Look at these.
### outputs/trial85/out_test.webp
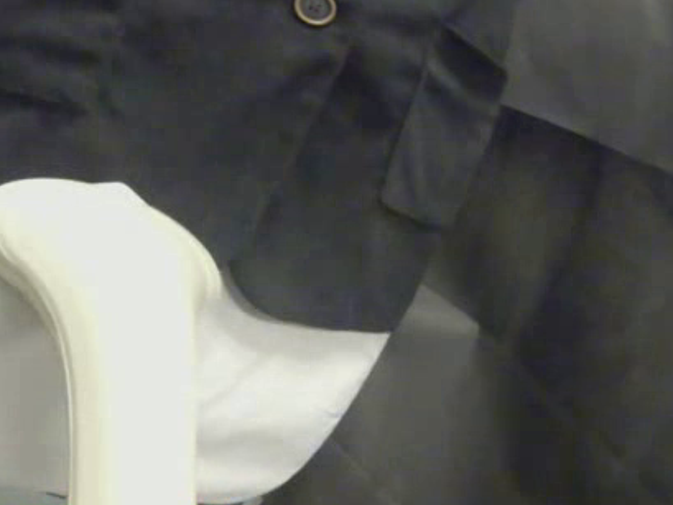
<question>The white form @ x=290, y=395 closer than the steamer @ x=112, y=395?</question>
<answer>no</answer>
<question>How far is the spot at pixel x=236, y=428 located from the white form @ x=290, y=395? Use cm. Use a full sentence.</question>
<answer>The estimated distance from the white form @ x=290, y=395 to the spot at pixel x=236, y=428 is 4.5 cm.</answer>
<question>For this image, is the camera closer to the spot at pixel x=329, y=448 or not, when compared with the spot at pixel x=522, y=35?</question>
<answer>no</answer>
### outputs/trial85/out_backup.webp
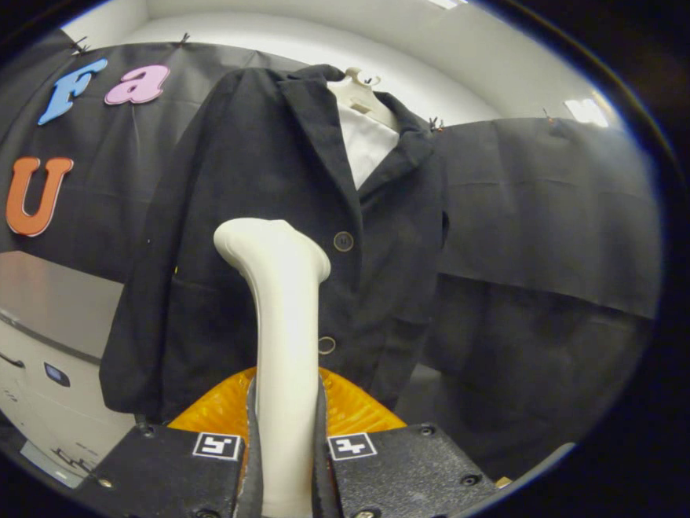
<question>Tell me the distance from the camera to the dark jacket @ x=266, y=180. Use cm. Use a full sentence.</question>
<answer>The camera is separated from the dark jacket @ x=266, y=180 by 22.9 cm.</answer>
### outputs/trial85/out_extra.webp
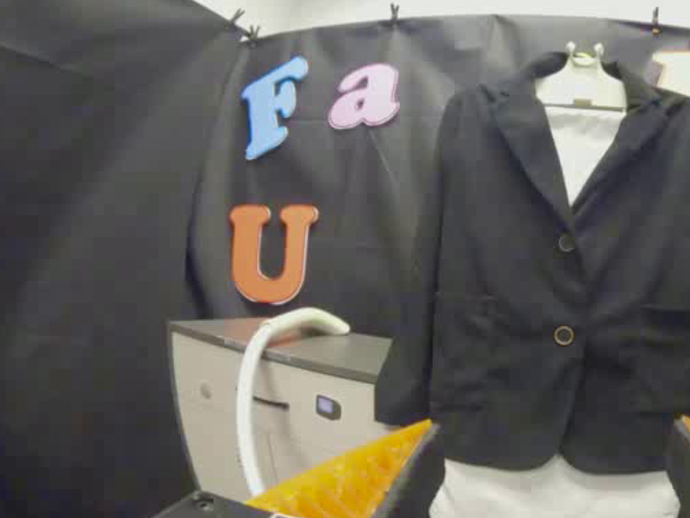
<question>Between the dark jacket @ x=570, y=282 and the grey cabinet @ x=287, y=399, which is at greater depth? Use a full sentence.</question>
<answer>When the dark jacket @ x=570, y=282 and the grey cabinet @ x=287, y=399 are compared by camera distance, the farther is the grey cabinet.</answer>
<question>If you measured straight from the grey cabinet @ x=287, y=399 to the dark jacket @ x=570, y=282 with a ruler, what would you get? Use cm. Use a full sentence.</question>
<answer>The distance separating the grey cabinet @ x=287, y=399 and the dark jacket @ x=570, y=282 is roughly 46.0 cm.</answer>
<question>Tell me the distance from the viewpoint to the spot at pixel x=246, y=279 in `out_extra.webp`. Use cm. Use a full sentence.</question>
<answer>The distance between the lens and the spot at pixel x=246, y=279 in `out_extra.webp` is 125.9 cm.</answer>
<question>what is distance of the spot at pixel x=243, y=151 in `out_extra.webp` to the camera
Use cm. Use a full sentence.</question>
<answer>The distance between the camera and the spot at pixel x=243, y=151 in `out_extra.webp` comes out to 133.3 cm.</answer>
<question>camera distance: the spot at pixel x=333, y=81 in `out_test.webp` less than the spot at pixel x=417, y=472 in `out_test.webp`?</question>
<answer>yes</answer>
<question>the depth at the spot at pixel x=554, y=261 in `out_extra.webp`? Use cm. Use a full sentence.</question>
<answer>The picture puts the spot at pixel x=554, y=261 in `out_extra.webp` at a depth of 47.5 cm.</answer>
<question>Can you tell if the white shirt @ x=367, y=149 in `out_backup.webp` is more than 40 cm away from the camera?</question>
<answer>no</answer>
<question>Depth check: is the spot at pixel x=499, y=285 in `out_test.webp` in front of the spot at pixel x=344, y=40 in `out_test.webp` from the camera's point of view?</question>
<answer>no</answer>
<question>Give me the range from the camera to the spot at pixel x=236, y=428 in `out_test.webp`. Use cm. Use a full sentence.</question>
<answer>The spot at pixel x=236, y=428 in `out_test.webp` lies at roughly 33.4 cm from the camera.</answer>
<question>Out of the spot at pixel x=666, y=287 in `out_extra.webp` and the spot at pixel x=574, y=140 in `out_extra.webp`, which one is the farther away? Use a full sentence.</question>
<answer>Depth comparison of the spot at pixel x=666, y=287 in `out_extra.webp` and the spot at pixel x=574, y=140 in `out_extra.webp`: the farther is the spot at pixel x=574, y=140 in `out_extra.webp`.</answer>
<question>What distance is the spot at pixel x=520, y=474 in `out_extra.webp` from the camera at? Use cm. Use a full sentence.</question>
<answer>Seen from the camera, the spot at pixel x=520, y=474 in `out_extra.webp` lies at a depth of 44.2 cm.</answer>
